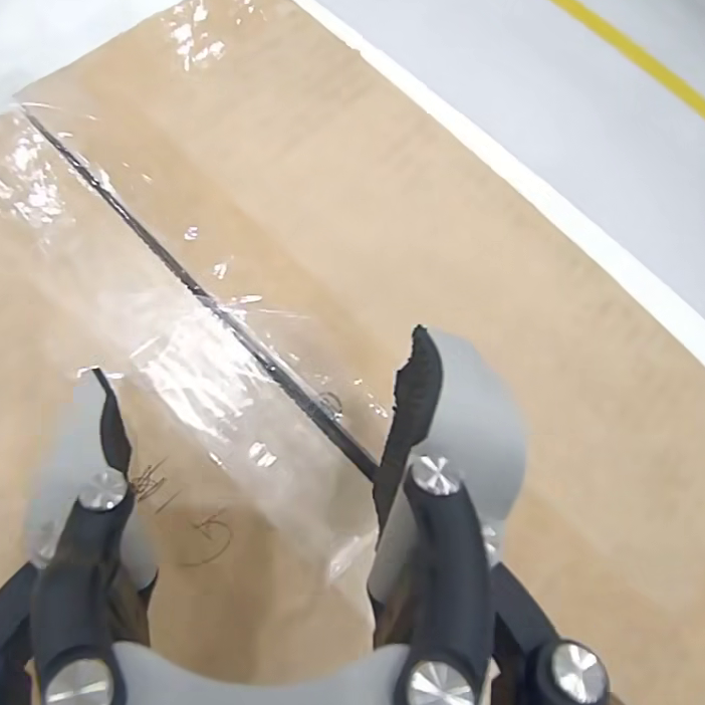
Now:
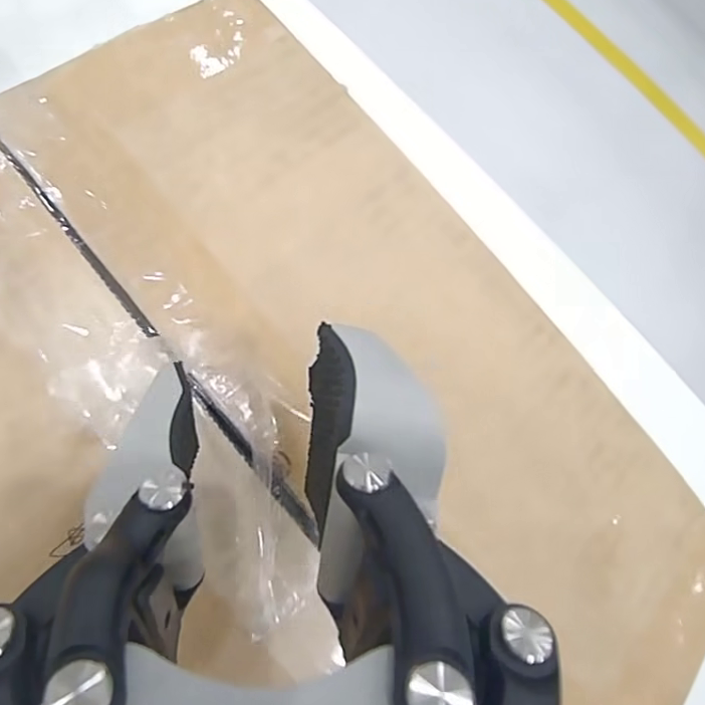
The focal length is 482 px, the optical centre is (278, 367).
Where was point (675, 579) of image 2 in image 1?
out of view
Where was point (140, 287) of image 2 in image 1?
[181, 248]
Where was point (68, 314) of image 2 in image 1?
[117, 277]
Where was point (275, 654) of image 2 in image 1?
[345, 592]
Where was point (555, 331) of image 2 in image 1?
[591, 263]
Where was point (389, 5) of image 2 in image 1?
[381, 10]
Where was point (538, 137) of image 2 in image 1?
[543, 121]
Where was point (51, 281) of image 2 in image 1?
[98, 248]
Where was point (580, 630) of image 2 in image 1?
[652, 555]
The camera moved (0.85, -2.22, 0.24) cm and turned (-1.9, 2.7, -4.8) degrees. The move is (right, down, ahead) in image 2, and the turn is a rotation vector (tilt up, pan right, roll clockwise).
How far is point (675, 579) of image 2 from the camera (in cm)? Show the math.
Match in image 1: out of view, so can't triangulate
Depth by eye ≈ 16.2 cm
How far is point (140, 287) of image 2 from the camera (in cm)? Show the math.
Match in image 1: (181, 248)
Lens distortion: small
Without the rotation = (181, 248) rotated by (1.9, -2.7, 4.8) degrees = (167, 221)
Parallax in y = 221 - 287 = -66 px
Pixels from centre = 221 - 367 = -146 px
Depth = (focal length × move down - pixels from centre × move ahead) / parallax = (482 × (-2.22) - (-146) × 0.24) / (-66) = (-1070.04 - (-35.04)) / (-66) = -1035 / (-66) = 15.7 cm
